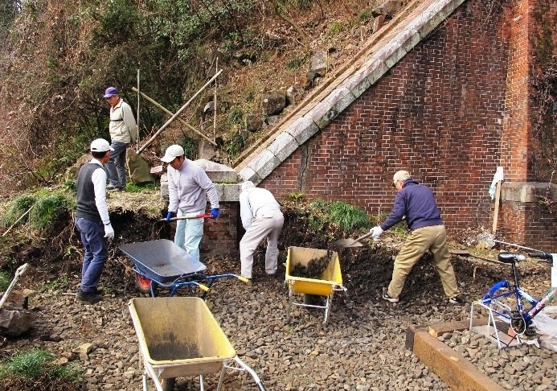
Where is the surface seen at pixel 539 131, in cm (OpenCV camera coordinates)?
(489, -120, 887)

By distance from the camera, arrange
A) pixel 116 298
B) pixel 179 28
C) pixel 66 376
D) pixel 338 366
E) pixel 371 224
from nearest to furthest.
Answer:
1. pixel 66 376
2. pixel 338 366
3. pixel 116 298
4. pixel 371 224
5. pixel 179 28

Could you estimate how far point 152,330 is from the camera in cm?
404

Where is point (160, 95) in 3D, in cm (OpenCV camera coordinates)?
(-339, -287, 1359)

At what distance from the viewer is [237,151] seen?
10.1 metres

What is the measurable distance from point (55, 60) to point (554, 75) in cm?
1139

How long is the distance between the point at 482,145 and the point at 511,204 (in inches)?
49.6

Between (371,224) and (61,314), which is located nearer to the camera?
(61,314)

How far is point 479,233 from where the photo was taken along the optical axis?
9.27 meters

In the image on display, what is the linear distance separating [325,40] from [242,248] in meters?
7.51

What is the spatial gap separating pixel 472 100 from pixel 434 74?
96 cm

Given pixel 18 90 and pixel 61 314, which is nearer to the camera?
pixel 61 314

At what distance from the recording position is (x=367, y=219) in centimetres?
828

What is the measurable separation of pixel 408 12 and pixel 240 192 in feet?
19.7

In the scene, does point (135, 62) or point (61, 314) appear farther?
point (135, 62)

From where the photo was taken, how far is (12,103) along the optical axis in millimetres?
12891

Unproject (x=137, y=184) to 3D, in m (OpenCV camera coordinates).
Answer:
(-2.72, -0.21, 9.16)

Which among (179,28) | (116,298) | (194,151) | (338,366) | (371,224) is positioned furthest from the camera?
(179,28)

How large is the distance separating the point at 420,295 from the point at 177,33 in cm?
1063

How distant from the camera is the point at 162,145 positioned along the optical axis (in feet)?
35.7

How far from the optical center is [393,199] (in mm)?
8812

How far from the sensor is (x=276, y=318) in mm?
5848

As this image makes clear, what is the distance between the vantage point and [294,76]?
37.2ft
